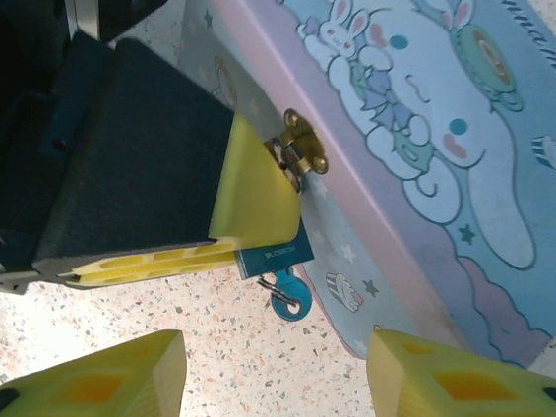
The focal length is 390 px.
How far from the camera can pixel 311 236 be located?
151 mm

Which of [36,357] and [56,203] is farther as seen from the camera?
[36,357]

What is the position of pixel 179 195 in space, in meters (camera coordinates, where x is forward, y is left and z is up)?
(0.088, 0.023, 0.003)

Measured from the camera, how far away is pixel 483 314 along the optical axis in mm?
103

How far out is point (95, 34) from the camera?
132mm

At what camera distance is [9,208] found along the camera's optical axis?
82 mm

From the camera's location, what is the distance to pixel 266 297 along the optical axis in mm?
214

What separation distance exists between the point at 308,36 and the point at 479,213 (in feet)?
0.230

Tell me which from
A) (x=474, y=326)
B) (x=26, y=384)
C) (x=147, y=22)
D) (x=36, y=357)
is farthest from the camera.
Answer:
(x=147, y=22)

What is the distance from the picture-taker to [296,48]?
0.362ft

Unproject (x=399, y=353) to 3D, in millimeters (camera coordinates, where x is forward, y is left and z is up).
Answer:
(77, -24, -29)

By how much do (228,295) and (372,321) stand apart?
0.095 m

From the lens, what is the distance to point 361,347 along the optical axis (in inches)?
6.61

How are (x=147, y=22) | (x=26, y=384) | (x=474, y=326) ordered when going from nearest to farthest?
1. (x=26, y=384)
2. (x=474, y=326)
3. (x=147, y=22)

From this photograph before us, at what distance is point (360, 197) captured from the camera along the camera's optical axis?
0.351 ft

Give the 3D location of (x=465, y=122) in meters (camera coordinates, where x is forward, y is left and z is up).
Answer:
(0.115, -0.056, 0.026)

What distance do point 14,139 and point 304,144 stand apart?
3.00 inches

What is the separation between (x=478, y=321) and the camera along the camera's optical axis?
103 millimetres

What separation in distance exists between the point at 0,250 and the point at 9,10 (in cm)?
4.8

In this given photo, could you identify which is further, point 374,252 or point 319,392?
point 319,392

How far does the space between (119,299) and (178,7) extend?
0.180 meters

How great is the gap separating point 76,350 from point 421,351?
197mm

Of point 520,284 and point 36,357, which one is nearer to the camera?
point 520,284
